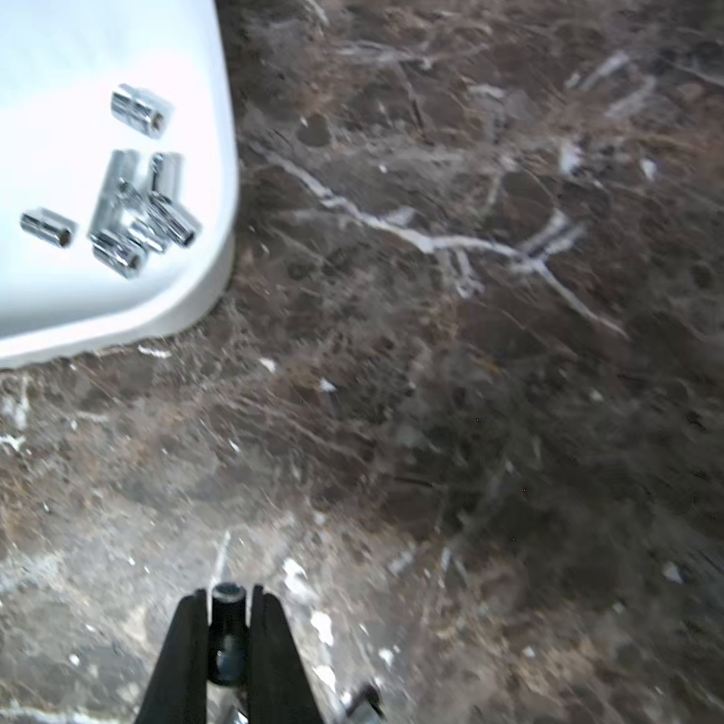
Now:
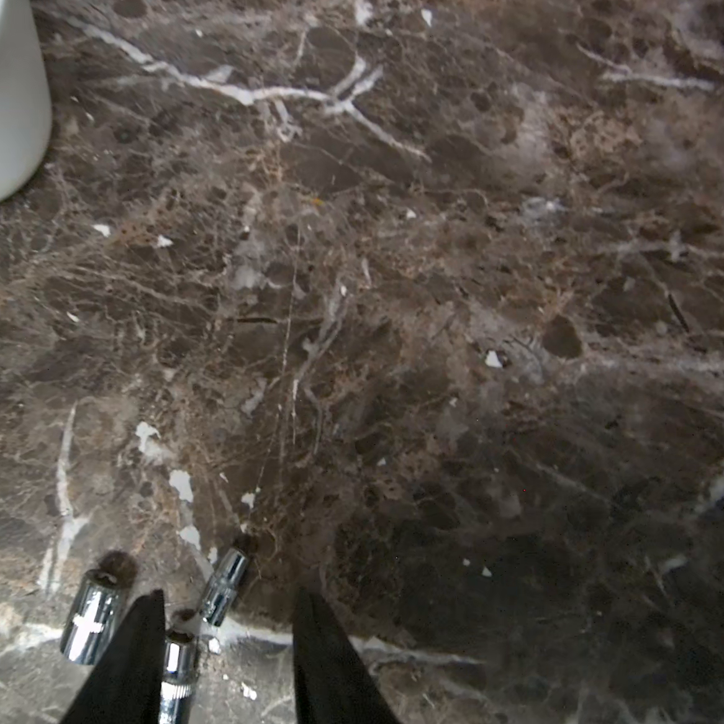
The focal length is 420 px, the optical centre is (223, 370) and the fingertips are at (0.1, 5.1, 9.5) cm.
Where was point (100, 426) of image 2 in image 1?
[251, 555]
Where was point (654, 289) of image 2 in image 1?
out of view
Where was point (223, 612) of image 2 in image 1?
out of view
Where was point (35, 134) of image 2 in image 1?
[221, 281]
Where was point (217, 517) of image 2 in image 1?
[354, 664]
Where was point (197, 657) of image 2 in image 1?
out of view
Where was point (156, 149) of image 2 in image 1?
[327, 289]
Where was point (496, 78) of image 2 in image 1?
out of view
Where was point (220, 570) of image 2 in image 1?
[355, 719]
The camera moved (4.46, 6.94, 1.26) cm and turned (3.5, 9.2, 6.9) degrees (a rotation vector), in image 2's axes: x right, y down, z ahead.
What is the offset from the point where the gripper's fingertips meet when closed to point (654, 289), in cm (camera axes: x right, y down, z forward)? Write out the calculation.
Match in image 1: out of view, so can't triangulate
Depth by eye ~ 17.8 cm
Right of the camera ~ 18.3 cm
Down from the camera ~ -3.2 cm
From the fingertips = (right, down, depth) - fingertips = (18.3, -3.2, 17.8) - (0.1, 5.1, 9.5) = (18.2, -8.3, 8.3) cm
Between the fingers? no
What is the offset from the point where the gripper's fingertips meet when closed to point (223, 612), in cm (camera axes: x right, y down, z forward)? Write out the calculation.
Match in image 1: out of view, so can't triangulate
Depth by eye ~ 15.9 cm
Right of the camera ~ 0.0 cm
Down from the camera ~ 8.5 cm
From the fingertips = (right, down, depth) - fingertips = (0.0, 8.5, 15.9) - (0.1, 5.1, 9.5) = (-0.1, 3.4, 6.4) cm
Between the fingers? no
